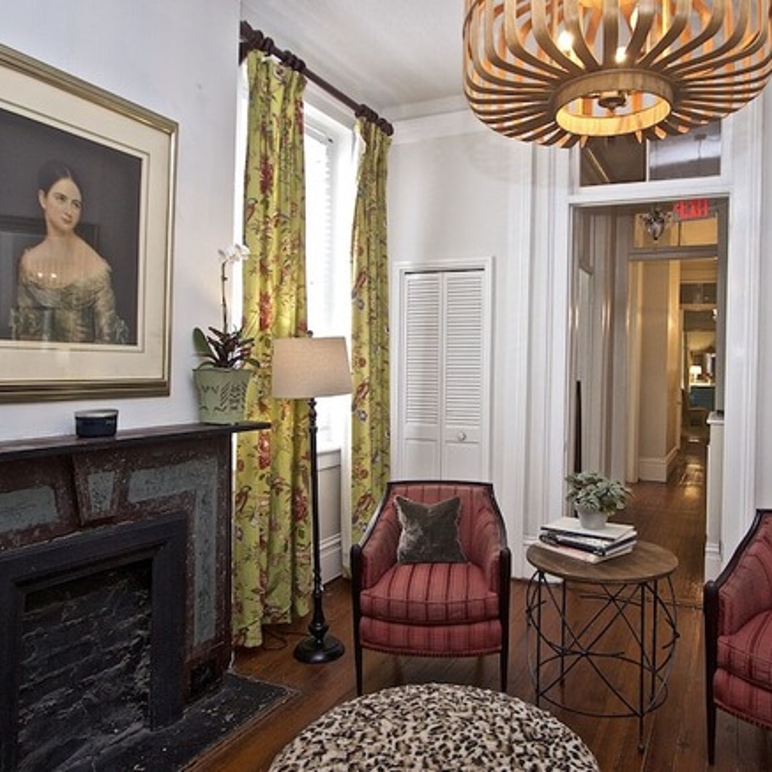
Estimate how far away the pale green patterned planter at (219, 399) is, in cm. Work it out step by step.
Endpoints: (193, 375), (252, 375)
Real size ~ 25.6 cm
Size in pixels = 252 - 193 = 59 px
Focal length ~ 660 px
Depth = focal length * real size / size in pixels = 660 * 25.6 / 59 = 286.4 cm
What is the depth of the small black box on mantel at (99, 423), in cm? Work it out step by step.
Endpoints: (74, 424), (118, 422)
Real size ~ 15.1 cm
Size in pixels = sqrt((118 - 74)**2 + (424 - 422)**2) = 44 px
Depth = focal length * real size / size in pixels = 660 * 15.1 / 44 = 226.5 cm
